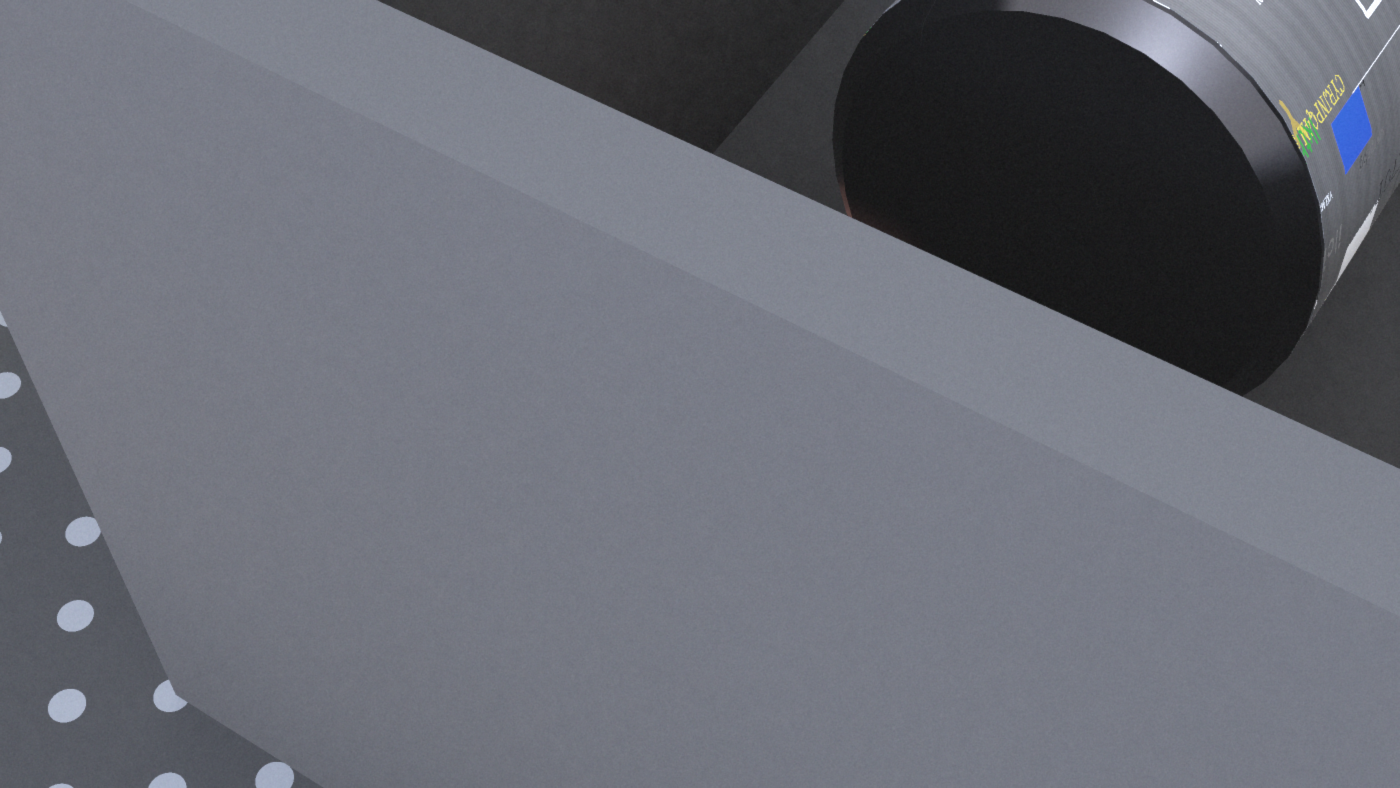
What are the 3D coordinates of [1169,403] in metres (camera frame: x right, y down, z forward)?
(0.034, 0.001, 0.136)

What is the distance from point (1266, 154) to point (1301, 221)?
0.035 feet

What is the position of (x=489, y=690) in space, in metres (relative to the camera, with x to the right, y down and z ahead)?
(-0.026, 0.036, 0.229)

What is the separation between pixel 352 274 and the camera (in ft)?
0.57

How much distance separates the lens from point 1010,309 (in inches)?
5.57

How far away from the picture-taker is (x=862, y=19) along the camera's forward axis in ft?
1.33

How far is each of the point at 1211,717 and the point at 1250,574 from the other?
0.02 metres

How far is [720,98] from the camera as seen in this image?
1.219 ft

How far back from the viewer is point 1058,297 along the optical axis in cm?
26.8

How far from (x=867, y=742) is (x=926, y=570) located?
34 millimetres

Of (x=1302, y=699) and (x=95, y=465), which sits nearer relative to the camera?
(x=1302, y=699)

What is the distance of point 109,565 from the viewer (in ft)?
1.07

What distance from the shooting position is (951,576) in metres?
0.15

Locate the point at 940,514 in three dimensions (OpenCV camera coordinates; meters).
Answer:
(0.019, 0.009, 0.148)

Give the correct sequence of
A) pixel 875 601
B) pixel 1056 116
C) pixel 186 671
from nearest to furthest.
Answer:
pixel 875 601, pixel 1056 116, pixel 186 671

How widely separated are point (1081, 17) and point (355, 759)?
0.15m

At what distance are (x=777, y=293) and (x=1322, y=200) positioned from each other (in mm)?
124

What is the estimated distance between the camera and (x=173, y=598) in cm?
27.4

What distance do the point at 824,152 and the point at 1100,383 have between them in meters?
0.25

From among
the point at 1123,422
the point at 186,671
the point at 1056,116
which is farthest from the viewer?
the point at 186,671

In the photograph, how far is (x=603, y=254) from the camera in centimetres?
14.8

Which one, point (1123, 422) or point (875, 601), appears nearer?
point (1123, 422)

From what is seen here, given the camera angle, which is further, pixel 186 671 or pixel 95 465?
pixel 186 671
